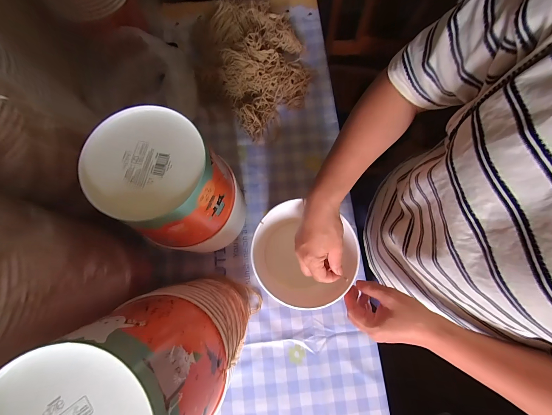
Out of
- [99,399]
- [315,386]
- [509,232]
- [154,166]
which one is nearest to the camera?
[99,399]

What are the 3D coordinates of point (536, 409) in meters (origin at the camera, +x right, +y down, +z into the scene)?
(0.277, 0.215, 0.268)

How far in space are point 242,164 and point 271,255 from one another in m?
0.206

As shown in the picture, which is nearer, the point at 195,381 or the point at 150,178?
the point at 195,381

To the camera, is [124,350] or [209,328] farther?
[209,328]

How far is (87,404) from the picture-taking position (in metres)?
0.170

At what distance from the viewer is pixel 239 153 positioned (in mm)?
556

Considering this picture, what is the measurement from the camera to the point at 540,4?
0.588ft

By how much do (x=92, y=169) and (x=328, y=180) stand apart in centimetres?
27.2

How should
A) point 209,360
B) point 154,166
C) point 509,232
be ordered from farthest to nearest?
point 154,166 → point 209,360 → point 509,232

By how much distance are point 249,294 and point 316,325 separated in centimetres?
14.4

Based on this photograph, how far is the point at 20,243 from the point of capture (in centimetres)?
21.4

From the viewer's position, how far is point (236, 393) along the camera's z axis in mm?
461

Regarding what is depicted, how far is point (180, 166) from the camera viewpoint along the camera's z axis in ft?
0.901

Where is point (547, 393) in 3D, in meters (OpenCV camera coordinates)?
(0.280, 0.192, 0.259)

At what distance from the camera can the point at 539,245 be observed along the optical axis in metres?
0.191

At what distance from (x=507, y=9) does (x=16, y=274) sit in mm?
463

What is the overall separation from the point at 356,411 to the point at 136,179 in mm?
529

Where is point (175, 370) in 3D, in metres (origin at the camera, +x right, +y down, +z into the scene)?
(-0.078, 0.127, 0.196)

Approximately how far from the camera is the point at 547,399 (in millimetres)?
260

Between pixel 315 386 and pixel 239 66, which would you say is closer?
pixel 315 386

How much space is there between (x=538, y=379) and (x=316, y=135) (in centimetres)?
50.1

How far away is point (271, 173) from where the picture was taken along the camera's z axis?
550 millimetres
